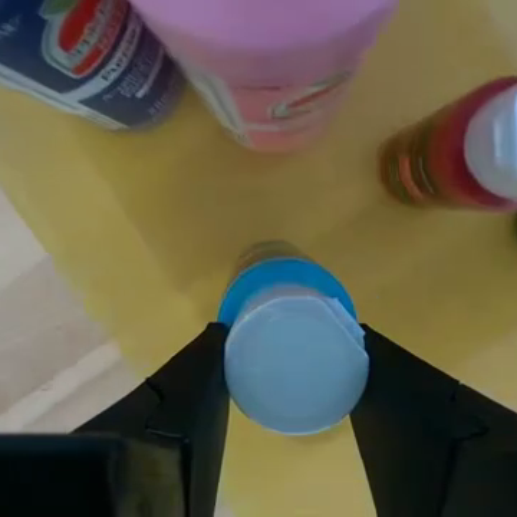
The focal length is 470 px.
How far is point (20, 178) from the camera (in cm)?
20.3
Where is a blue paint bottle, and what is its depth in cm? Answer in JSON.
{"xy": [292, 345], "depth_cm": 8.6}
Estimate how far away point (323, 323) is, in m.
0.086
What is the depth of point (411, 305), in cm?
20.0
